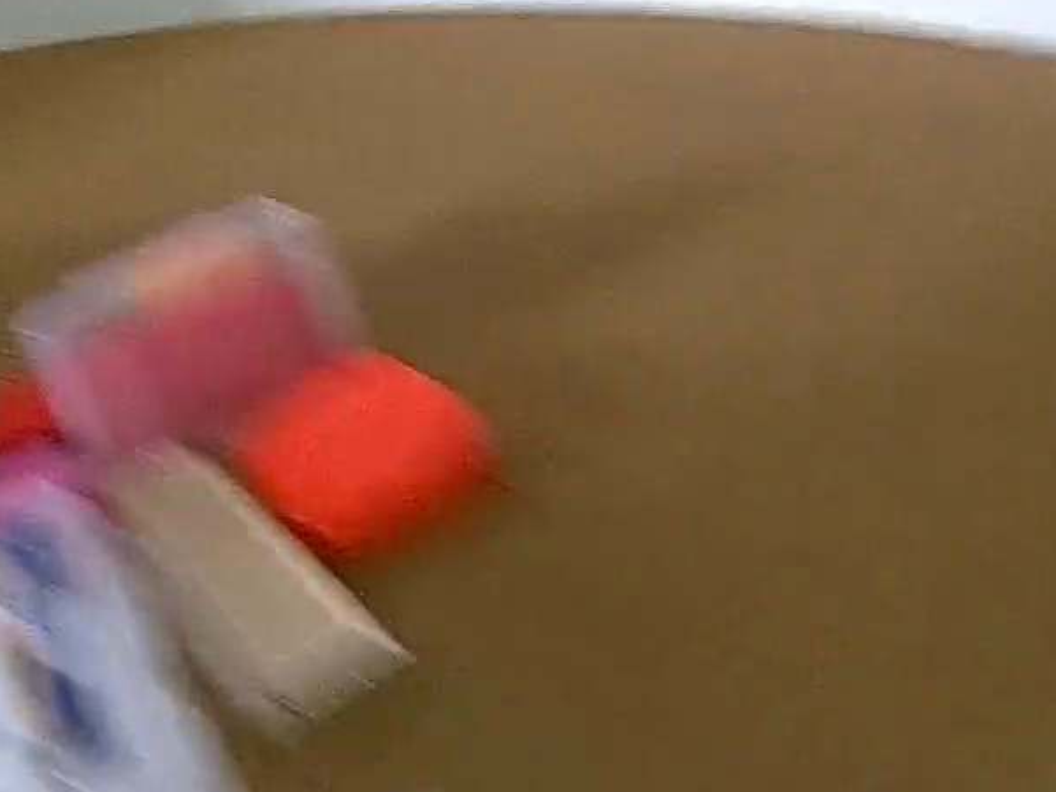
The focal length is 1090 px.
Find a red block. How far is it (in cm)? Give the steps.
Pixel: (362, 448)
Endpoints: (275, 514), (451, 392)
Size in the image = √((451 - 275)² + (514 - 392)²) = 214 px
Physical size ≈ 4.4 cm
Distance from the camera = focal length · physical size / size in the image = 1090 · 4.4 / 214 = 22.4 cm
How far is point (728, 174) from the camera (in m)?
0.293
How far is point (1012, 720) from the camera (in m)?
0.176
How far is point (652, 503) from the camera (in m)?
0.216
